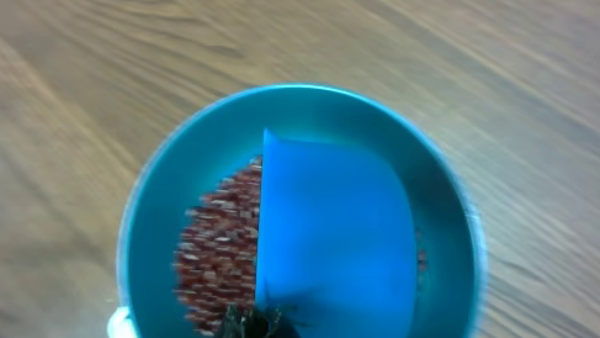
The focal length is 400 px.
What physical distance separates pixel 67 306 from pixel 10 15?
0.877 feet

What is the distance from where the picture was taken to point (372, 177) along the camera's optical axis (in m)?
0.123

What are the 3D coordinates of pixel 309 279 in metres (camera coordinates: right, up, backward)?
(0.002, -0.029, -0.103)

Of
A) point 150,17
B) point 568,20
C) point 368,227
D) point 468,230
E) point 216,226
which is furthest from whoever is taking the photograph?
point 150,17

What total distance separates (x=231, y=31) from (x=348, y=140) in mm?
151

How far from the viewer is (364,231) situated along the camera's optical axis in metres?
0.113

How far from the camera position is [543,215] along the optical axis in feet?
0.867

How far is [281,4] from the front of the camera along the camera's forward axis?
0.313 m

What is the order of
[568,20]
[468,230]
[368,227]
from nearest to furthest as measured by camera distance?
[368,227] → [468,230] → [568,20]

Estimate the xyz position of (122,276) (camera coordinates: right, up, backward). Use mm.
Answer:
(-88, -53, -189)

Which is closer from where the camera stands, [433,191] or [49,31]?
[433,191]

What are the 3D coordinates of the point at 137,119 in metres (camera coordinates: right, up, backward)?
(-0.131, 0.040, -0.314)

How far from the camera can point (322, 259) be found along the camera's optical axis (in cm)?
10.6

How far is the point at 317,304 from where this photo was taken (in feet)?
0.338

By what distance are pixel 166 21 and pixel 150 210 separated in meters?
0.188

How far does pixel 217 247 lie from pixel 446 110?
179 mm

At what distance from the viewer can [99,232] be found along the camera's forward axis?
0.303 m

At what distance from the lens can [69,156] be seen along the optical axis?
1.042 feet

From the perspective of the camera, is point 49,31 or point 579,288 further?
point 49,31

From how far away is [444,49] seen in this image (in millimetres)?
290

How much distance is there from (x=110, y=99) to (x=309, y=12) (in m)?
0.175

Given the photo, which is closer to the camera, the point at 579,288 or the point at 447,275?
the point at 447,275

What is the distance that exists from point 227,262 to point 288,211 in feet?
0.449
